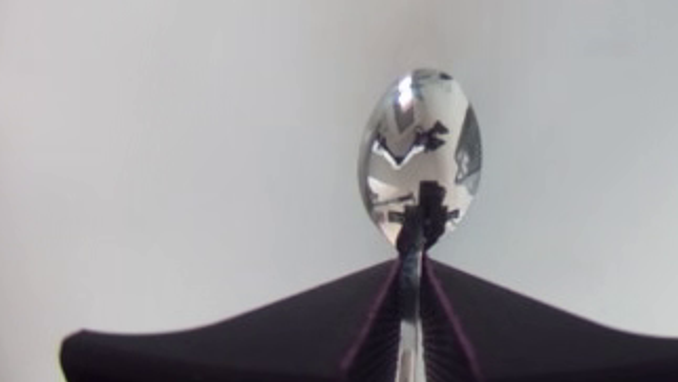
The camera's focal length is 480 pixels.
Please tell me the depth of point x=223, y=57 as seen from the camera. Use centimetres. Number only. 13.3
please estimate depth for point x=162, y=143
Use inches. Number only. 5.4
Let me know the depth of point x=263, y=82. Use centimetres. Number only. 13.1
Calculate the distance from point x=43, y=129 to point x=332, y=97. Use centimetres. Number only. 10.8
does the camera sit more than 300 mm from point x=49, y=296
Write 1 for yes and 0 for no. 0
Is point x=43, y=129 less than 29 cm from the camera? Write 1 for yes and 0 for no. 1
